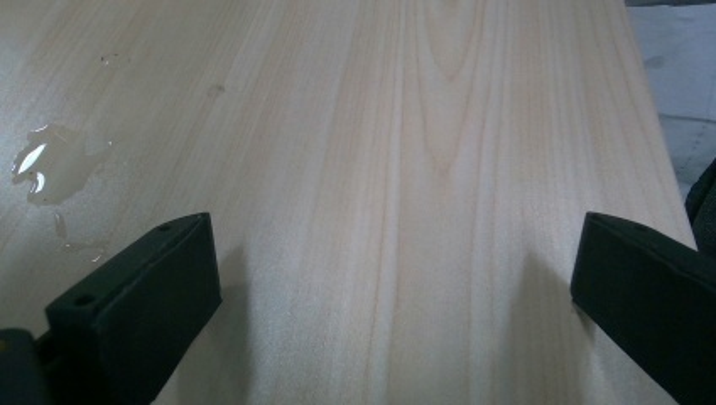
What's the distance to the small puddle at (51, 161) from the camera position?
The small puddle at (51, 161) sits about 0.114 m away.
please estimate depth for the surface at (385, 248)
0.102 m from the camera.
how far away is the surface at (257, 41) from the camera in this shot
Close to 0.142 m.
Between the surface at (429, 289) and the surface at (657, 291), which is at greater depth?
the surface at (429, 289)
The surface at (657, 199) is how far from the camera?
Maybe 0.111 m.
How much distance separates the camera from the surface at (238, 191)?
The depth is 0.110 m.
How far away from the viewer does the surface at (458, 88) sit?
Maybe 0.131 m.
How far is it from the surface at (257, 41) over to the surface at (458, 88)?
Somewhere around 0.079 m.
